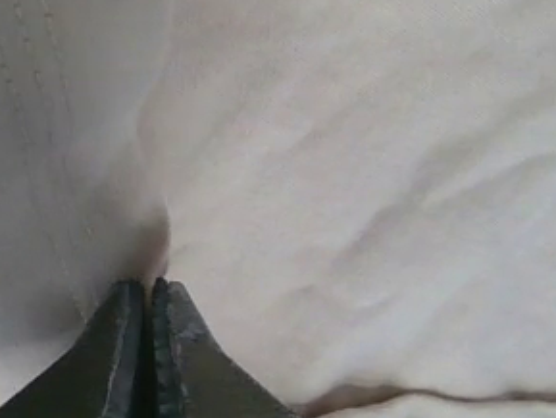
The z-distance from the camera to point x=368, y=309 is 200 mm.
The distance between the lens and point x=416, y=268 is 198 mm.
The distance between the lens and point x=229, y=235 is 170 mm.
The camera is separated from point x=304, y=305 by 191 mm.
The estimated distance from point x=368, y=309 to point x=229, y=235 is 46 mm.
